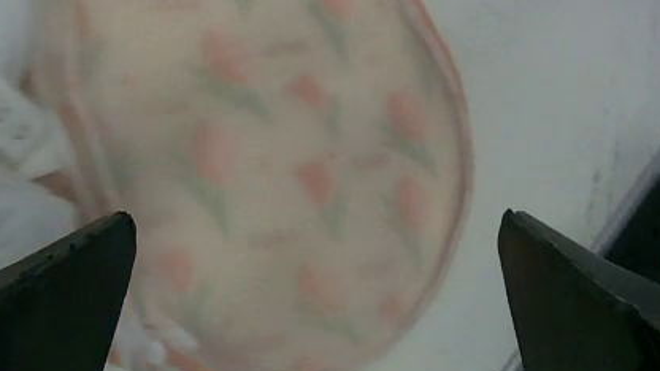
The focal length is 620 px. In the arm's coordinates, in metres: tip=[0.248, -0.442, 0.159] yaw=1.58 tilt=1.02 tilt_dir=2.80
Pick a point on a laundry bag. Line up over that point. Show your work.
Laundry bag: at (248, 75)
Where the gripper would land: (178, 199)
Error right in the image ≈ 0.031 m
Error up in the image ≈ 0.057 m
Image right, in the arm's axes = (cos(yaw), sin(yaw)) = (cos(1.58), sin(1.58)) = (-0.009, 1.000)
Image up, in the arm's axes = (-sin(yaw), cos(yaw)) = (-1.000, -0.009)
Move = error right × image right + error up × image up = 0.031 × (-0.009, 1.000) + 0.057 × (-1.000, -0.009) = (-0.057, 0.030) m
Target = tip + move = (0.248, -0.442) + (-0.057, 0.030) = (0.191, -0.412) m
Distance to move = √((-0.057)² + 0.030²) = 0.064 m
Lined up to begin with (within 0.02 m)? 0.064 ≥ 0.02, so no
